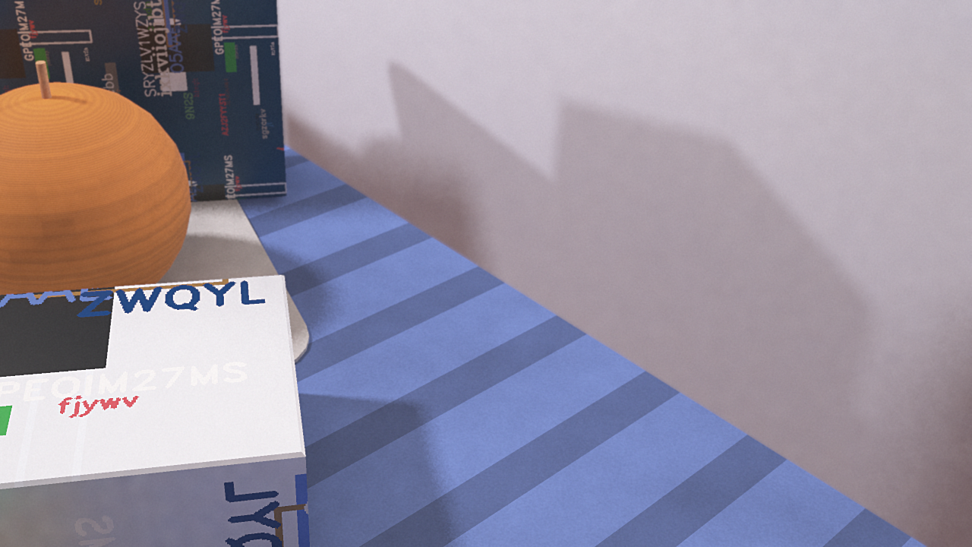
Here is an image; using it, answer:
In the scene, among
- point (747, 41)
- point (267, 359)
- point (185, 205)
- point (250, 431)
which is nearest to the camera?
point (250, 431)

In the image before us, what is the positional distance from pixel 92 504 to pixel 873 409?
1.671ft

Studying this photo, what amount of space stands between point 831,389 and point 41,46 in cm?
48.1

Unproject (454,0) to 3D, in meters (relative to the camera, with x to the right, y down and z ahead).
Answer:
(-0.023, -0.195, 0.771)

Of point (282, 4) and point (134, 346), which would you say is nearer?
point (134, 346)

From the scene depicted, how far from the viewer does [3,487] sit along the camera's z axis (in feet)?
0.693

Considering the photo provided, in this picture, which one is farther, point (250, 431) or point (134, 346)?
point (134, 346)

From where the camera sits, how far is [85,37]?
343 millimetres

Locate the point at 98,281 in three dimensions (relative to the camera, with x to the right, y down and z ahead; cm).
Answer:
(-10.6, 0.2, 29.5)

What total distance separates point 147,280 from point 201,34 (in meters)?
0.090

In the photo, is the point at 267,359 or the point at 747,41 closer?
the point at 267,359

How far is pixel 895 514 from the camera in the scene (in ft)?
2.098

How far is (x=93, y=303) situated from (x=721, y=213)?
0.464m

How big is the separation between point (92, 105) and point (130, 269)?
0.152ft

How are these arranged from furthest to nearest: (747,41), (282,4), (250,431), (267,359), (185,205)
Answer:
1. (282,4)
2. (747,41)
3. (185,205)
4. (267,359)
5. (250,431)

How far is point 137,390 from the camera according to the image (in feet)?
0.778

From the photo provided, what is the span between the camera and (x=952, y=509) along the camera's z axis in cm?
60.9

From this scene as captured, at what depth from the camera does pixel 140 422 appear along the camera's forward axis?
228 mm

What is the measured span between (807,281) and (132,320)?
0.460 m

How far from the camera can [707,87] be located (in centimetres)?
63.4

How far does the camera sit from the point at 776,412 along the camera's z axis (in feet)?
2.234

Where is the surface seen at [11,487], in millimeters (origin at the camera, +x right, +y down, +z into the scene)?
(-93, 42, 212)

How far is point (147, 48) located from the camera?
34.9cm
